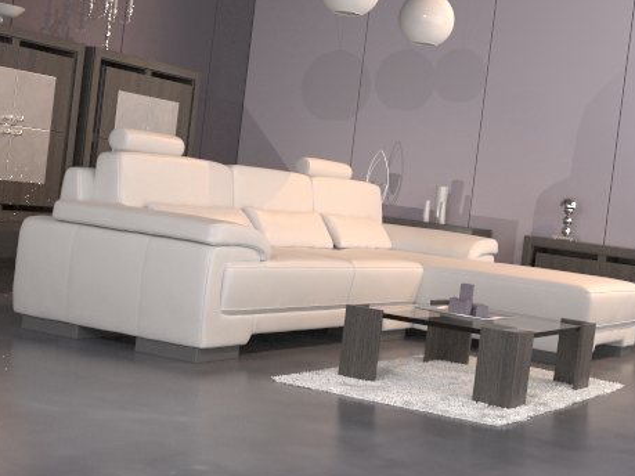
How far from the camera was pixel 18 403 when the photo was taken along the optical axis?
3539mm

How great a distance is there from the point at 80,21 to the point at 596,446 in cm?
517

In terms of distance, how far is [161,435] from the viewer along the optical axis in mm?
3312

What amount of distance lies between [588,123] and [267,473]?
570cm

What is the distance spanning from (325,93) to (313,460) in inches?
246

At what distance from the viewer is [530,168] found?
8381 mm

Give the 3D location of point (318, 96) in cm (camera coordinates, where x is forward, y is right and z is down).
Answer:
(924, 2, -106)

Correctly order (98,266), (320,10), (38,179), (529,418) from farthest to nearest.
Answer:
(320,10) > (38,179) > (98,266) > (529,418)

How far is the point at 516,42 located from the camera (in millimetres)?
8451

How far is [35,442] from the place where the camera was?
3086mm

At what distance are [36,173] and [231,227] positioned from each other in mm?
2851

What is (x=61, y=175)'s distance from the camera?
739 cm

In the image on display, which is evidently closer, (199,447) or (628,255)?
(199,447)

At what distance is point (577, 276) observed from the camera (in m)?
6.24

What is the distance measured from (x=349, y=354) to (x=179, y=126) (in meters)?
3.97

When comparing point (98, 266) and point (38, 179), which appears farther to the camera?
point (38, 179)

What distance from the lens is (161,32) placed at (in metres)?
8.62

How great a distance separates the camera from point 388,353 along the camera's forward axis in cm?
551

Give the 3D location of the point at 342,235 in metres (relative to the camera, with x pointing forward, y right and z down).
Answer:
(6.41, 0.13, -0.01)

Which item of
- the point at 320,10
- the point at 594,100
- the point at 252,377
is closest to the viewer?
the point at 252,377

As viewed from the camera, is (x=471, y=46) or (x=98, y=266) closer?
(x=98, y=266)

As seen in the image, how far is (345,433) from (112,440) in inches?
28.5

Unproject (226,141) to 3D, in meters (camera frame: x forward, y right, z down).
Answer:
(9.45, -0.69, -0.73)
